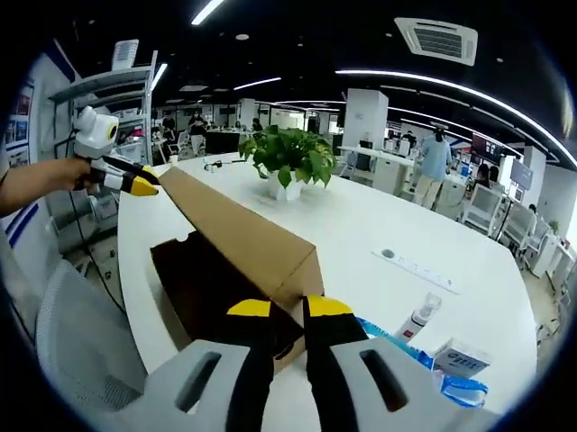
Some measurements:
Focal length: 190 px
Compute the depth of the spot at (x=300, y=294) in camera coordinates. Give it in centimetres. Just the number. 10.6
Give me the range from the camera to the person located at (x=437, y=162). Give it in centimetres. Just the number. 188.7
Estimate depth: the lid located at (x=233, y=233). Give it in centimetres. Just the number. 13.0
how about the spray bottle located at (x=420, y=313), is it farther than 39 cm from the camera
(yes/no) No.
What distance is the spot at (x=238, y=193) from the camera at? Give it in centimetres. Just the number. 78.9
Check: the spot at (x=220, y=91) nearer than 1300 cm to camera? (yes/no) Yes.
